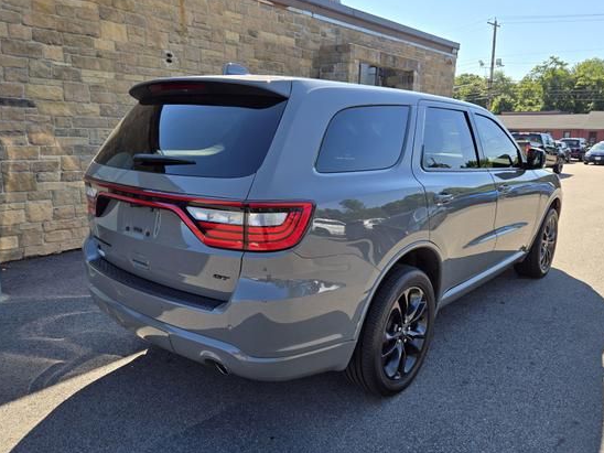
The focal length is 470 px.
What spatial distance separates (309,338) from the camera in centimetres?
227

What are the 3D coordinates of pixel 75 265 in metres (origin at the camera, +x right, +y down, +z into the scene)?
(-2.71, 0.46, 5.67)

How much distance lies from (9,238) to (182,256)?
4.56 m

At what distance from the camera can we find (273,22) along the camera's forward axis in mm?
8499

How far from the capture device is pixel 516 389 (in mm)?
3036

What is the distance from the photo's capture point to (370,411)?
2793 mm

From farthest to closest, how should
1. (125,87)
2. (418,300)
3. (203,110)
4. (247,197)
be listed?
(125,87)
(418,300)
(203,110)
(247,197)

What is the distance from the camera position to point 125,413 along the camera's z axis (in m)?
2.74

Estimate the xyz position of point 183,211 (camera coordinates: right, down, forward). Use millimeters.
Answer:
(-561, -73, 2241)

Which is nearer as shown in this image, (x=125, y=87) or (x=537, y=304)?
(x=537, y=304)

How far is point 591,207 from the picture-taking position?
1075cm

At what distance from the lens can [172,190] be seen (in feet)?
7.47

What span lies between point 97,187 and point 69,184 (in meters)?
3.84

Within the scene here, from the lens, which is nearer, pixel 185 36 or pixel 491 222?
pixel 491 222

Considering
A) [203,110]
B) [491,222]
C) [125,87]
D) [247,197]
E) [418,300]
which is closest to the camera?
[247,197]

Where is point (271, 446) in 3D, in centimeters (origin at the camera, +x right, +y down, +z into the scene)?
(-16, 116, 248)

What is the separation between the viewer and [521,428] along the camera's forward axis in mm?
2644

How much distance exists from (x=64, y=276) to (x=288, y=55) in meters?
5.79

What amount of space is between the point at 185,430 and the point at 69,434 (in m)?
0.61

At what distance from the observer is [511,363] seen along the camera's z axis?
3381 mm

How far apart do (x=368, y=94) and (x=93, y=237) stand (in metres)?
1.96

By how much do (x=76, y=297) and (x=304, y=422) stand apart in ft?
9.53

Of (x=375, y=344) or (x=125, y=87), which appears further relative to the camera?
(x=125, y=87)
